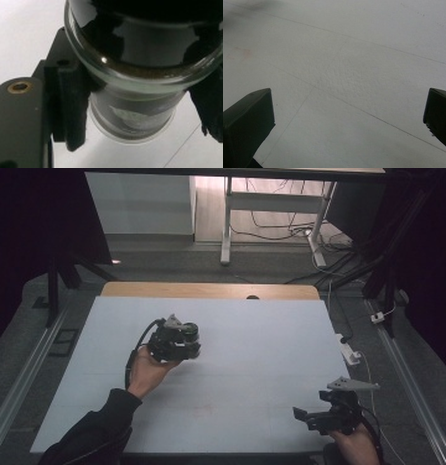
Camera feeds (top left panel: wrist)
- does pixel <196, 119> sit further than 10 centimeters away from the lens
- yes
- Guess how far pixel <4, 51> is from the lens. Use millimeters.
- 210 millimeters from the camera.
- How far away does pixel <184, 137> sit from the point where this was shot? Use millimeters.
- Pixel <184, 137> sits about 188 millimeters away.
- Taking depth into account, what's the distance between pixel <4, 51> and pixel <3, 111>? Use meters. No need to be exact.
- Best guess: 0.15 meters.
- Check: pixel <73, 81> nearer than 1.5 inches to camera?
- no
